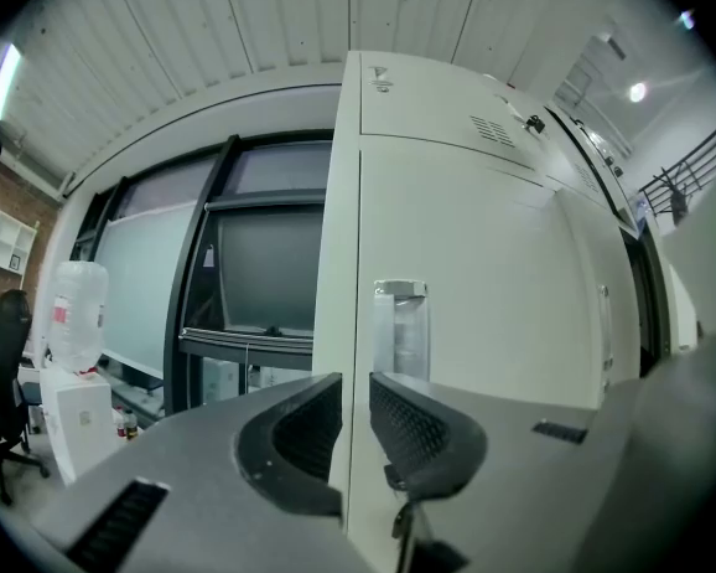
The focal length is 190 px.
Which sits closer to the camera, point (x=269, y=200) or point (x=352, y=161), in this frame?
Point (x=352, y=161)
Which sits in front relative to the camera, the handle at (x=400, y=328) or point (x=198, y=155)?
The handle at (x=400, y=328)
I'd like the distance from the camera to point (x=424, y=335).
Approx. 0.133 m
